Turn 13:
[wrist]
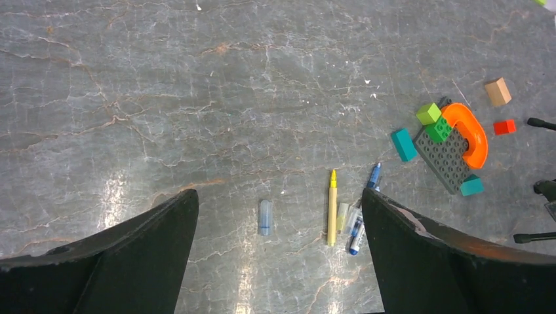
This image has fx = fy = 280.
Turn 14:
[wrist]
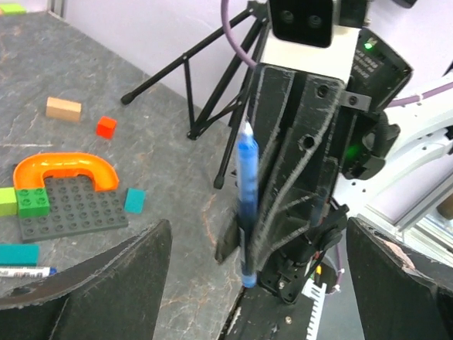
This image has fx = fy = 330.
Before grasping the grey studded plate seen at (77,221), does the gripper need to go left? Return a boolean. true
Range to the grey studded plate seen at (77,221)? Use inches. 17.4
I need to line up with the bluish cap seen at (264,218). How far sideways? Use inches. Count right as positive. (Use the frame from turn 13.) -0.8
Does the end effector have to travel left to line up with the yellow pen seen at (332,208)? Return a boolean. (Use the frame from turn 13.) false
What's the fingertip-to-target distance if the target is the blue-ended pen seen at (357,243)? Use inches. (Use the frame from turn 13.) 11.5
